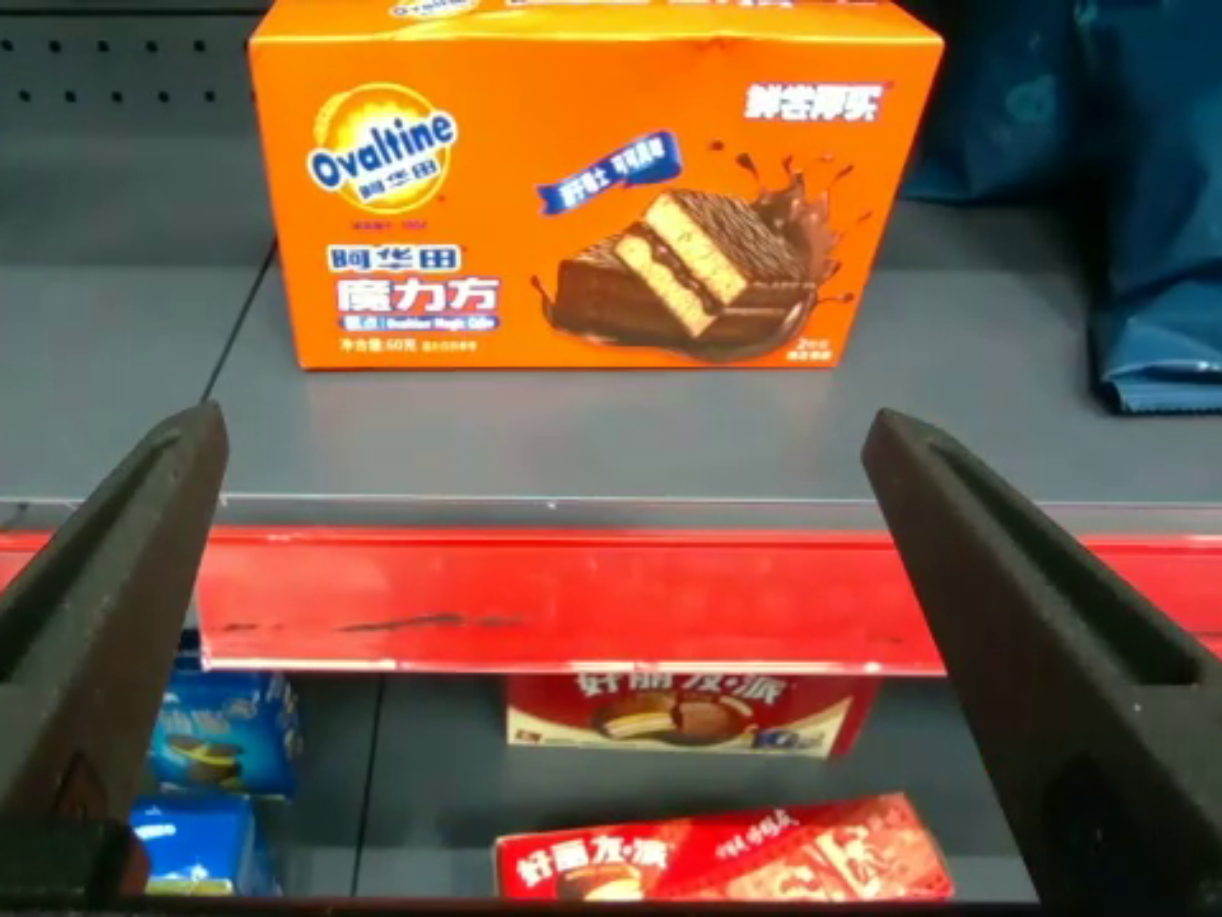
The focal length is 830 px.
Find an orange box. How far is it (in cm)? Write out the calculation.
Pixel: (589, 187)
Opposite edges: (271, 184), (894, 184)
Apparent size = 894 − 271 = 623 px
Physical size ≈ 18.4 cm
Depth = focal length × physical size ÷ apparent size = 830 × 18.4 ÷ 623 = 24.5 cm
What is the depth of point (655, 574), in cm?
22.9
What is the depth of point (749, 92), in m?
0.231
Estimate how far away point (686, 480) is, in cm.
23.5
